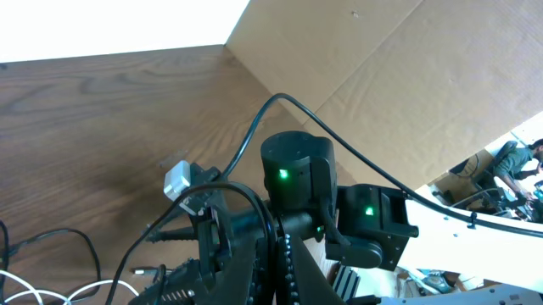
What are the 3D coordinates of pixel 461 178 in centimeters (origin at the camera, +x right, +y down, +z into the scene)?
(201.3, 27.4, 292.5)

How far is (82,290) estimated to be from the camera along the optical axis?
0.36 meters

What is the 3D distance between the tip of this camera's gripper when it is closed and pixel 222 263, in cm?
17.8

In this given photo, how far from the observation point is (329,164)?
9.88 inches

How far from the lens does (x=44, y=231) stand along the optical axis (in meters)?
0.38

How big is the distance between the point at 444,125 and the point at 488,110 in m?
0.10

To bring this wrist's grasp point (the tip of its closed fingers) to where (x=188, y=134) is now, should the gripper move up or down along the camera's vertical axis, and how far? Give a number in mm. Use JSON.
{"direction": "up", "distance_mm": 77}

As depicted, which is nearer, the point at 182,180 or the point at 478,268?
the point at 182,180

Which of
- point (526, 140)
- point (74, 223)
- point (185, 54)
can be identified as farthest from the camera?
point (526, 140)

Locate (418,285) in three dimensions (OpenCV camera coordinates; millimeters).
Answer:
(893, 817, 1684)

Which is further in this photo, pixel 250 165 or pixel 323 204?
pixel 250 165

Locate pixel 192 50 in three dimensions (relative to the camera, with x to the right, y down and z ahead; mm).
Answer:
(-255, -320, 858)

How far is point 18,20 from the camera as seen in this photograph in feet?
1.46

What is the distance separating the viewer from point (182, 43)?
2.706 ft

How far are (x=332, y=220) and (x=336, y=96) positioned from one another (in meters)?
0.68

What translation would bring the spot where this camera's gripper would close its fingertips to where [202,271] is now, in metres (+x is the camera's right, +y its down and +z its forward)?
(-0.062, 0.071, 0.148)

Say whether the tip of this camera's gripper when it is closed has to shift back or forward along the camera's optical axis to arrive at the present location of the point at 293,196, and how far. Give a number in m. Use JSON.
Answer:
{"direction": "forward", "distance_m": 0.168}

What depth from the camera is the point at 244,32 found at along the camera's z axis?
0.94 meters

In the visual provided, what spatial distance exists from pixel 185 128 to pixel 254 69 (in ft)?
1.44

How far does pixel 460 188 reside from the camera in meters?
2.84

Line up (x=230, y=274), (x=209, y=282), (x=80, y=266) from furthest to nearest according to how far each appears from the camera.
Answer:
1. (x=80, y=266)
2. (x=209, y=282)
3. (x=230, y=274)

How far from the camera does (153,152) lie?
55.7 cm

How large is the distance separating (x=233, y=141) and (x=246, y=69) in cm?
38.2

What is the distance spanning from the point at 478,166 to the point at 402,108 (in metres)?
2.71

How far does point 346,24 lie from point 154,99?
22.15 inches

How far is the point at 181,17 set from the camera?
0.73 metres

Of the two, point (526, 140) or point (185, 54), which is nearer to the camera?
point (185, 54)
